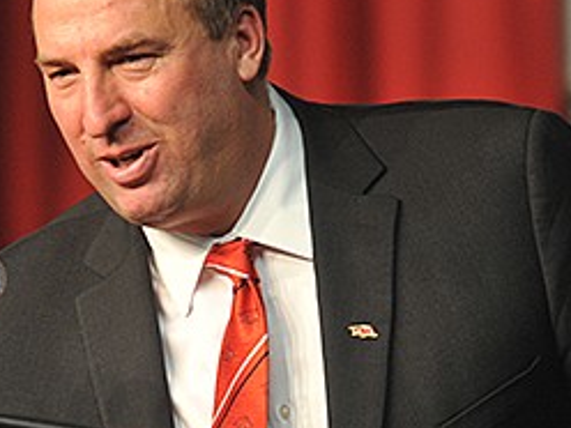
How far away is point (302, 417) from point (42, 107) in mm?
5213

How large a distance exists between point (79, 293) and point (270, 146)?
0.30 metres

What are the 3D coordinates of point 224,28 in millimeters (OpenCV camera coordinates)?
(-75, -228, 5569)

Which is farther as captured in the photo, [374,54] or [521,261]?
[374,54]

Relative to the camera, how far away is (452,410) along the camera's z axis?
5182 millimetres

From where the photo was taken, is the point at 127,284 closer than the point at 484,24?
Yes

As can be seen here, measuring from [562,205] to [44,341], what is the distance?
75cm

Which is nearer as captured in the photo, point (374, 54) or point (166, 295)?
point (166, 295)

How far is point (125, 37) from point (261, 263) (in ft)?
1.28

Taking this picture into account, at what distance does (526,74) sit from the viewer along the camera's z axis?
955 centimetres

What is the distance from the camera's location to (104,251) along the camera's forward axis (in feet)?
18.9

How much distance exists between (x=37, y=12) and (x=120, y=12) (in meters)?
0.11

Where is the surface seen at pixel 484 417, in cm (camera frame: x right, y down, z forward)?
(23, 23, 516)

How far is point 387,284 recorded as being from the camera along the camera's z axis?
531cm

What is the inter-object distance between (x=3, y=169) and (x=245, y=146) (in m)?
5.07

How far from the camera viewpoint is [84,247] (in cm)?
583

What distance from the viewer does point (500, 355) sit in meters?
5.18

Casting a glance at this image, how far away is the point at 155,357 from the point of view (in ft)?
17.9

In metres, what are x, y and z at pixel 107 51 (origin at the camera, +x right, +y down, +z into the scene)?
(-0.21, -0.19, 5.29)

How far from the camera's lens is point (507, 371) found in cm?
517

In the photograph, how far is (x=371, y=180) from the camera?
553 centimetres
